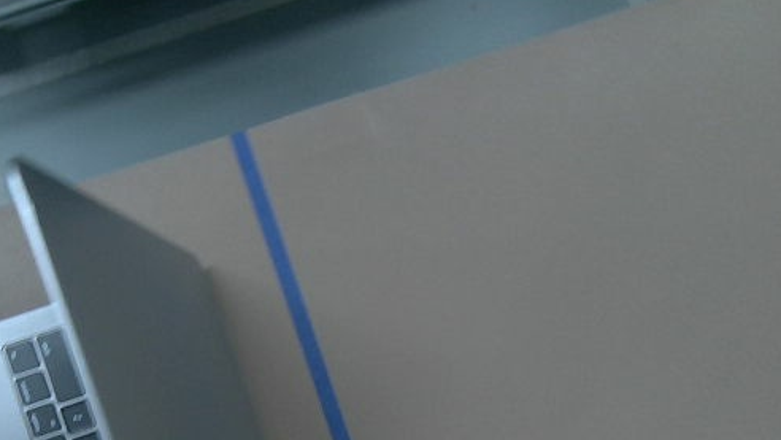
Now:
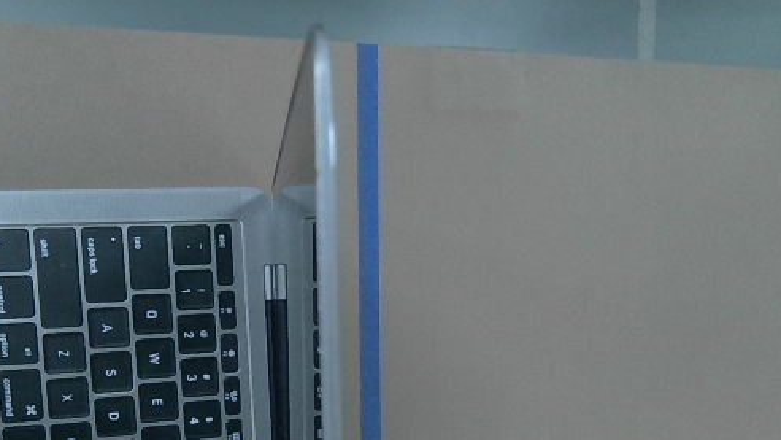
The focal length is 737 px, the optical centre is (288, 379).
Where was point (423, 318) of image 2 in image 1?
[346, 315]
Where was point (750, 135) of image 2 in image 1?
[586, 82]
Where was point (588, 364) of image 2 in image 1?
[503, 311]
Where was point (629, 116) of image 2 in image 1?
[469, 107]
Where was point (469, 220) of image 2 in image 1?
[359, 229]
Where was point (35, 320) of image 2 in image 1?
[52, 399]
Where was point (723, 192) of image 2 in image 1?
[578, 135]
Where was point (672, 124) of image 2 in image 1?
[509, 99]
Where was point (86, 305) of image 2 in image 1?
[85, 379]
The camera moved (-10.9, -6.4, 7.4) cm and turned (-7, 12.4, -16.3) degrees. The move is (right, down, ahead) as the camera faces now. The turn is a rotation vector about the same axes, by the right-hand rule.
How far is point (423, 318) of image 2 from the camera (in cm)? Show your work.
Match in image 1: (346, 315)
Lens distortion: small
Corrected for the turn = (346, 315) rotated by (7, -12.4, 16.3) degrees = (216, 220)
Shift in x = 216 - 423 = -207 px
Pixels from centre = 216 - 288 = -72 px
Depth = (focal length * move right - pixels from centre * move ahead) / shift = (737 * (-10.9) - (-72) * 7.4) / (-207) = (-8033.3 - (-532.8)) / (-207) = -7500.5 / (-207) = 36.2 cm
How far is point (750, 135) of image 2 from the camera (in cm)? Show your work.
Match in image 1: (586, 82)
Lens distortion: small
Corrected for the turn = (586, 82) rotated by (7, -12.4, 16.3) degrees = (505, 73)
Shift in x = 505 - 750 = -245 px
Pixels from centre = 505 - 288 = 217 px
Depth = (focal length * move right - pixels from centre * move ahead) / shift = (737 * (-10.9) - 217 * 7.4) / (-245) = (-8033.3 - 1605.8) / (-245) = -9639.1 / (-245) = 39.3 cm
